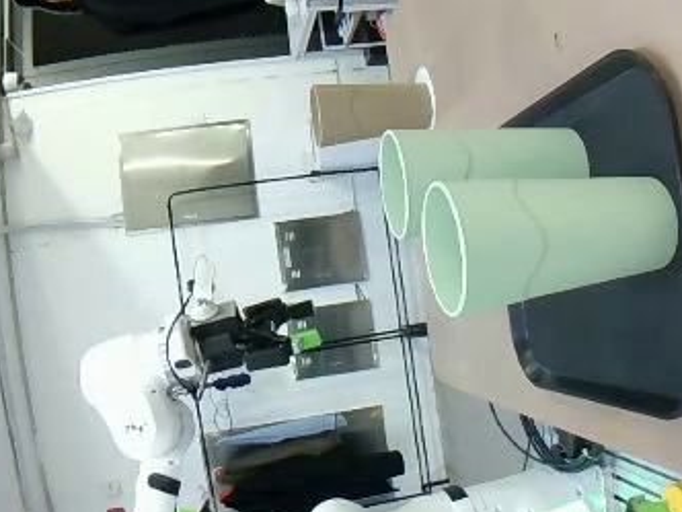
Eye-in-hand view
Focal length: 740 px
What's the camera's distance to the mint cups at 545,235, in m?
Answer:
It's roughly 0.439 m from the lens.
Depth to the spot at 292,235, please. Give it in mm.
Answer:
I'd estimate 4266 mm.
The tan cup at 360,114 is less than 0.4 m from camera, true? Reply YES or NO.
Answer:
NO
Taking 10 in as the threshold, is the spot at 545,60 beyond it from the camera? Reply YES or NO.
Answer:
YES
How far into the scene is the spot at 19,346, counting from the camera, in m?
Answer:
4.034 m or so.
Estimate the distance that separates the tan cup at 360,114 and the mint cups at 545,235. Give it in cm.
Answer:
Best guess: 57.1 cm.
